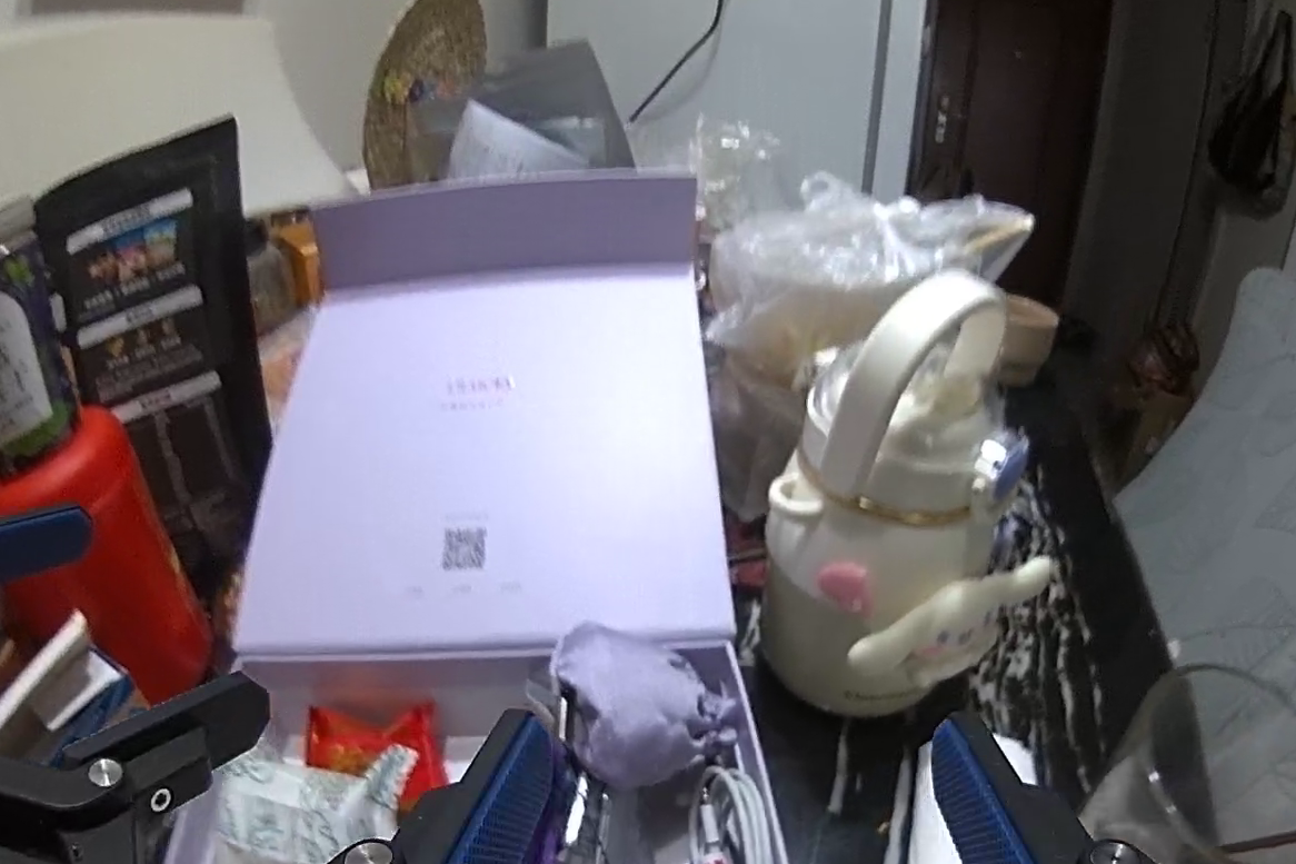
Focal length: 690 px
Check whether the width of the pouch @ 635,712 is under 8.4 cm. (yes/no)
yes

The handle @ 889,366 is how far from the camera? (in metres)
approximately 0.208 m

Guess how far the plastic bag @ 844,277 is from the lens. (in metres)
approximately 0.323 m

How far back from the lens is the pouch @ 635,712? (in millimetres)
approximately 219 mm

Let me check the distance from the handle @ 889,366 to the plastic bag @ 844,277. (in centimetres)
approximately 13.8 cm

